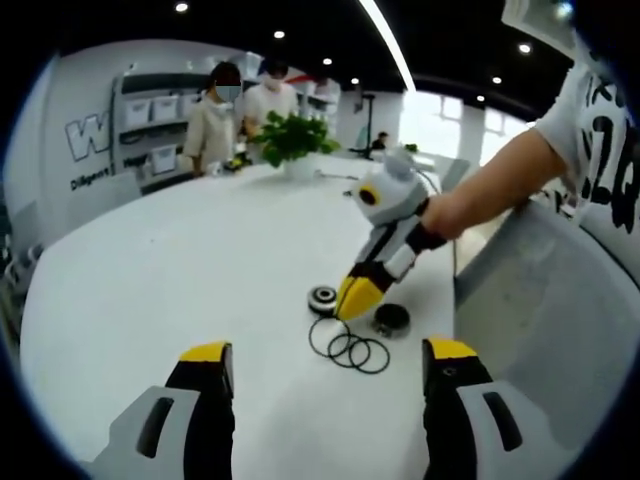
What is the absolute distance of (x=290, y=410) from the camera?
0.139 meters

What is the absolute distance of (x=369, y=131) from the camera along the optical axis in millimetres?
1925

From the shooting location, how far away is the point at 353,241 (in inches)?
16.09

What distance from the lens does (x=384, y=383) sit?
6.47 inches

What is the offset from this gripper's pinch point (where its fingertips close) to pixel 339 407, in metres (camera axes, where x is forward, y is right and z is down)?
(0.028, 0.009, 0.080)

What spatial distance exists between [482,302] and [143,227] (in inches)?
30.24

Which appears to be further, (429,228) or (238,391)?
(429,228)

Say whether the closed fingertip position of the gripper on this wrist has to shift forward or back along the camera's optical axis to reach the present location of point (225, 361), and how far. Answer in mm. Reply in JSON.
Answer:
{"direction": "back", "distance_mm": 32}

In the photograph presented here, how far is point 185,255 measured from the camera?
1.091 ft

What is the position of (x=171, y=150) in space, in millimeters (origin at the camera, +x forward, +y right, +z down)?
(1669, -1640, -1017)

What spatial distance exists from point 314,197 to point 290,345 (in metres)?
0.523

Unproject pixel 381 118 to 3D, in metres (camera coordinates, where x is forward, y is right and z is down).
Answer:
(3.928, 1.227, -2.768)

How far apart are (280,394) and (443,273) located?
312 mm

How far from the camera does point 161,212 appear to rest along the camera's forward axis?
53.0 cm

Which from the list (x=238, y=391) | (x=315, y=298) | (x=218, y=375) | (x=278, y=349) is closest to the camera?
(x=218, y=375)

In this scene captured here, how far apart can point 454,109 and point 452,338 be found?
16.830 feet

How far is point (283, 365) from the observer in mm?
179

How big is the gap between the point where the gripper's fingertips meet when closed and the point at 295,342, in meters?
0.106

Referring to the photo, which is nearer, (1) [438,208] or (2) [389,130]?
(1) [438,208]

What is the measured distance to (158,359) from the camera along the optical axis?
0.152m

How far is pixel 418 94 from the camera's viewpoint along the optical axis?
3502mm

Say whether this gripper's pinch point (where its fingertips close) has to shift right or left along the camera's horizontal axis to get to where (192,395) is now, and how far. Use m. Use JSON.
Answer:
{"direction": "left", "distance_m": 0.053}

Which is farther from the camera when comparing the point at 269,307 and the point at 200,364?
the point at 269,307

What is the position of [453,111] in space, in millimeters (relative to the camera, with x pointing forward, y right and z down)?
(3334, 2802, -2930)

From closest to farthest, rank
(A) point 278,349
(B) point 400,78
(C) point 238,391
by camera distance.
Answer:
(C) point 238,391 → (A) point 278,349 → (B) point 400,78

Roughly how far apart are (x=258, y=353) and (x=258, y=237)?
259 mm

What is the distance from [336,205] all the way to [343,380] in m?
0.486
